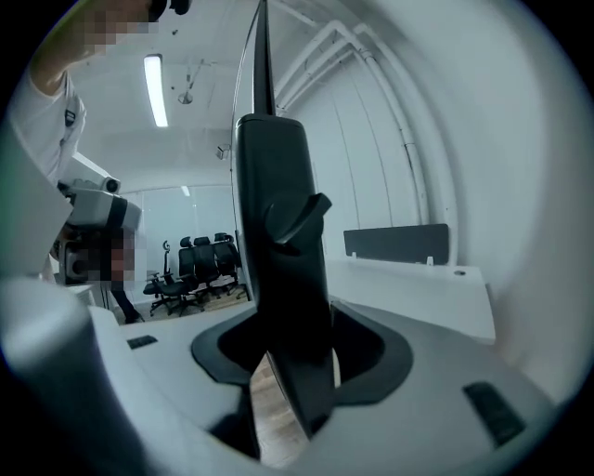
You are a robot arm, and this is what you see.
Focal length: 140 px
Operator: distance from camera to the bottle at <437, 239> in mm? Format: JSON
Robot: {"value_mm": null}
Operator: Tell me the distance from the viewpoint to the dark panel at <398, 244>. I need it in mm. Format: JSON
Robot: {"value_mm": 819}
